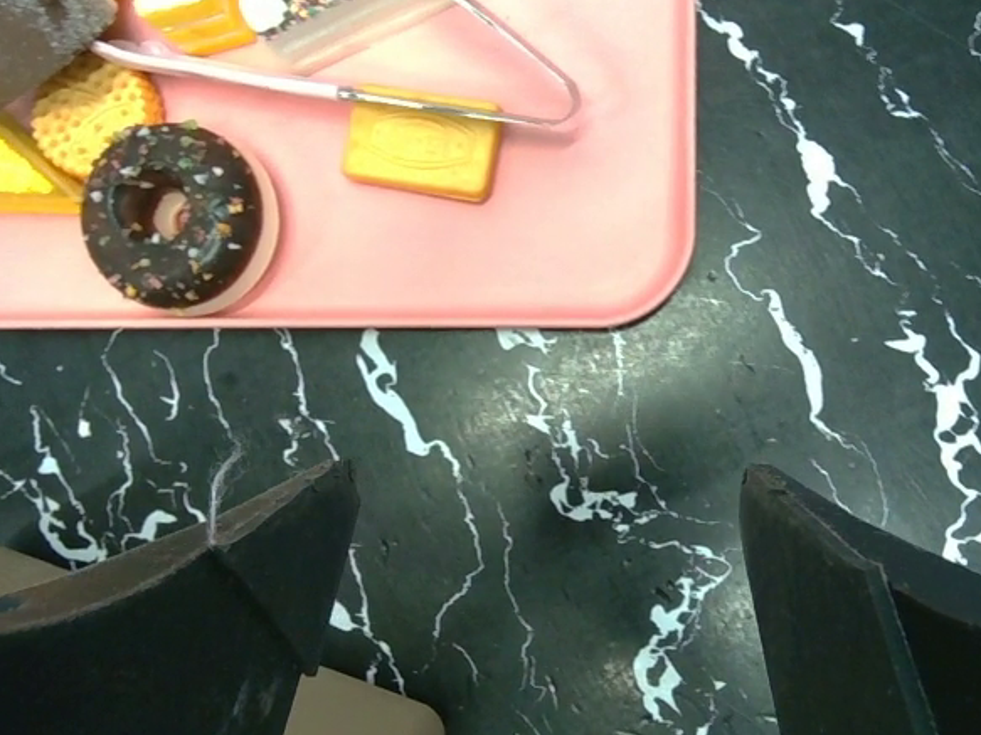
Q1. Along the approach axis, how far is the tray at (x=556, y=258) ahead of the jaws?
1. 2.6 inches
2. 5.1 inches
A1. 2. 5.1 inches

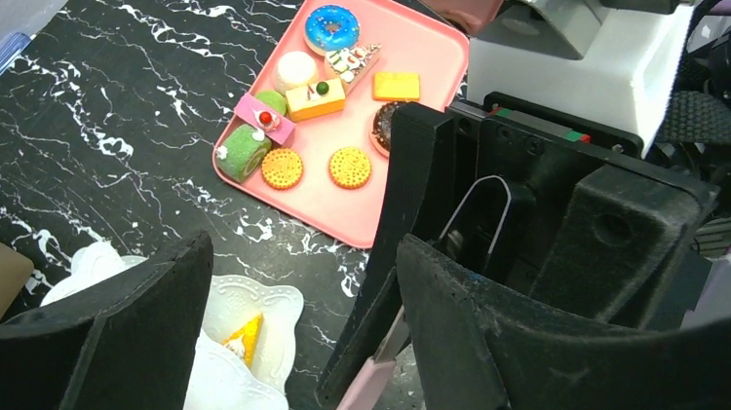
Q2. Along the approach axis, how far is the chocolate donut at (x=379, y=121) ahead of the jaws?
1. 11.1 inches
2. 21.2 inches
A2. 1. 11.1 inches

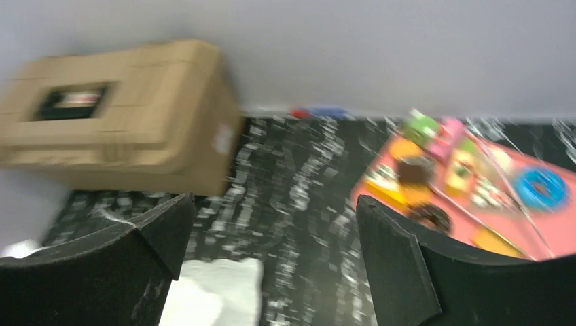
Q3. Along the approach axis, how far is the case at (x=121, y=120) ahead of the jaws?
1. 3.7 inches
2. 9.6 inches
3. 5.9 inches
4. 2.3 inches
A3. 2. 9.6 inches

